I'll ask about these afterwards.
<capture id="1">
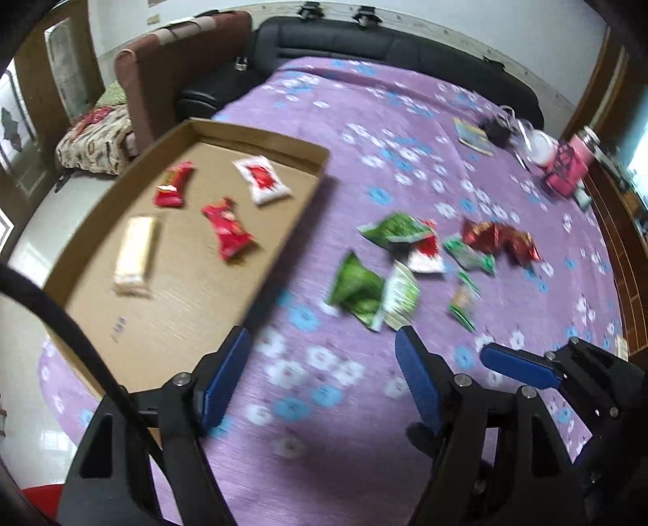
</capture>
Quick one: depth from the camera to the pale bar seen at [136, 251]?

7.1 inches

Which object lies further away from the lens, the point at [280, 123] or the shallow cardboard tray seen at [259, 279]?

The point at [280, 123]

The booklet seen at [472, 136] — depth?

14.8 inches

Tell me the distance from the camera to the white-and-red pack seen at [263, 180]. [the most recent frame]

9.3 inches

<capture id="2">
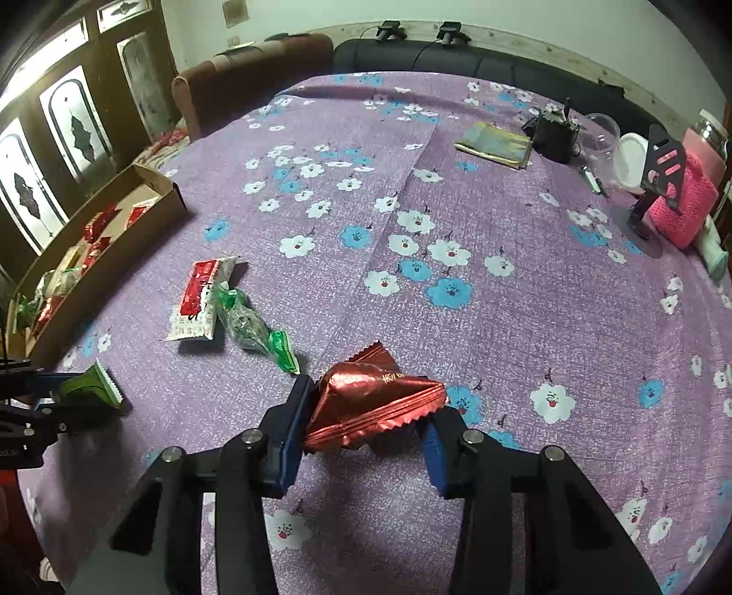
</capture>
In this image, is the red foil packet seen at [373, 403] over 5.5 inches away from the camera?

No

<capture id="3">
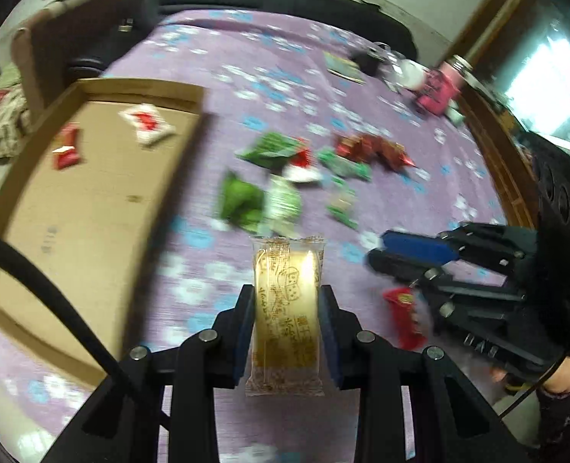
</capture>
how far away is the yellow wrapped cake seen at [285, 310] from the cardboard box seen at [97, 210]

7.7 inches

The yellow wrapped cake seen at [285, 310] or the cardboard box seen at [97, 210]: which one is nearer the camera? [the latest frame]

The yellow wrapped cake

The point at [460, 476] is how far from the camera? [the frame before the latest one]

2.5 inches

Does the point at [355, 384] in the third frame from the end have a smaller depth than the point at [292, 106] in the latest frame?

Yes

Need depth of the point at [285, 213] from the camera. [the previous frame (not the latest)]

8.3 inches

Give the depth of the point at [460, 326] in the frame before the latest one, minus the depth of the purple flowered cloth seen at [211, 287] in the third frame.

-1.5 inches

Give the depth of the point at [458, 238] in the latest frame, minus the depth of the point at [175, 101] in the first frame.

-30.4 inches

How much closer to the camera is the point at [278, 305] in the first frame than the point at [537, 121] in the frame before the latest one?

1.9 inches

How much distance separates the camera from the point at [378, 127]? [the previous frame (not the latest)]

12.1 inches

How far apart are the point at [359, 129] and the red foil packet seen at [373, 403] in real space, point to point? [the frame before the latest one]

13.2 inches

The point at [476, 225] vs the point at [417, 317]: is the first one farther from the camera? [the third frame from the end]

Yes

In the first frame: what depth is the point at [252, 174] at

9.4 inches

